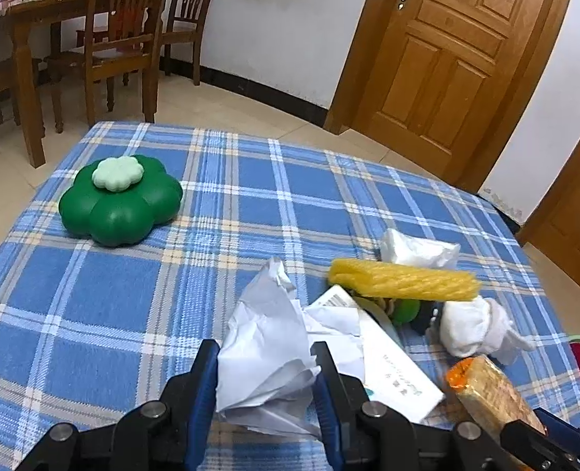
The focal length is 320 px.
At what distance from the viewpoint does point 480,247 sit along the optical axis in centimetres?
32.3

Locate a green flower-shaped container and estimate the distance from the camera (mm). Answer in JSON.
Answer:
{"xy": [120, 202], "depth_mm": 194}

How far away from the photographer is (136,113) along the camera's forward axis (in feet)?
5.03

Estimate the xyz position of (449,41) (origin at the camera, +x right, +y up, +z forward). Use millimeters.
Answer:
(916, 1122, 1407)

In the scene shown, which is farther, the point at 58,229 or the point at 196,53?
the point at 196,53

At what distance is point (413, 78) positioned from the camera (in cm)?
163.8

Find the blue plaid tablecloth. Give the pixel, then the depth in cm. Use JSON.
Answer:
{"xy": [91, 313], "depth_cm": 15.8}

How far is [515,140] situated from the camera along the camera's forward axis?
1.32m

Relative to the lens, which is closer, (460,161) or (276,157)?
(276,157)

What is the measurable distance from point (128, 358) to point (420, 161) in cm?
203.5

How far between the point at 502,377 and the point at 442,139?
1.91 m

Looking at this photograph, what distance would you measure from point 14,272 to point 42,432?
11.5 cm

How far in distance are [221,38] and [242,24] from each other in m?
0.19

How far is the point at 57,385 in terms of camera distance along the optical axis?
12.1 cm

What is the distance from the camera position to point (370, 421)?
6.9 centimetres

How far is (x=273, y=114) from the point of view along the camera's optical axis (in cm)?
186.6

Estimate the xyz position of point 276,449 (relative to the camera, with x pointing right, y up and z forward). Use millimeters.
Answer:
(-5, -106, 133)

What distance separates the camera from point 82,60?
930 mm

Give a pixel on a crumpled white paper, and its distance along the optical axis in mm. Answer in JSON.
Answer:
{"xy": [273, 339], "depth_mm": 108}

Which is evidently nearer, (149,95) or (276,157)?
(276,157)
